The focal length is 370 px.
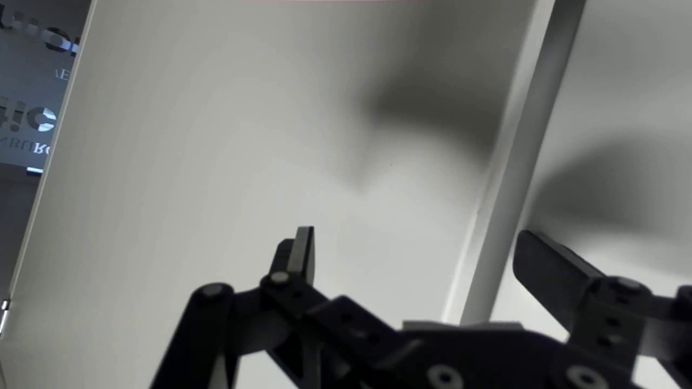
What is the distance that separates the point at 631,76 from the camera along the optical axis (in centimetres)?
16.0

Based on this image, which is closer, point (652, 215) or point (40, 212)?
point (652, 215)

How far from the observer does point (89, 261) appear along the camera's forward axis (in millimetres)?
438

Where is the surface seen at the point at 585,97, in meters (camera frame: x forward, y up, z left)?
(0.169, 0.044, -0.112)

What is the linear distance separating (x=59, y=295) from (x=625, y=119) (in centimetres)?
59.6

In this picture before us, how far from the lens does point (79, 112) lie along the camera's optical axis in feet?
1.701

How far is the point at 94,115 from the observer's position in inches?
19.09

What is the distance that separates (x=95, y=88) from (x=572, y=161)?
0.563 meters

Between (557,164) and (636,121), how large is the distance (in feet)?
0.110

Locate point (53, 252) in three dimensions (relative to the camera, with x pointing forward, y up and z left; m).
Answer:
(0.503, -0.079, 0.390)

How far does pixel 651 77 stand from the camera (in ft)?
0.511

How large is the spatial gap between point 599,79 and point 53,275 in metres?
0.612

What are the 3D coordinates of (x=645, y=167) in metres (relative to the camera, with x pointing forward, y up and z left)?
(0.153, 0.011, -0.126)

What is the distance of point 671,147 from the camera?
14.9 cm

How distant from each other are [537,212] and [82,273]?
0.490m

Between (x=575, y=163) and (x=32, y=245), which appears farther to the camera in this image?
(x=32, y=245)

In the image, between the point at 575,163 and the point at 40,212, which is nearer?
the point at 575,163

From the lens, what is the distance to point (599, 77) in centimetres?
16.7

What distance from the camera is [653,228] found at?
0.489 feet

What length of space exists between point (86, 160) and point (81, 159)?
0.018 meters

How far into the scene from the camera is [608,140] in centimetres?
16.2
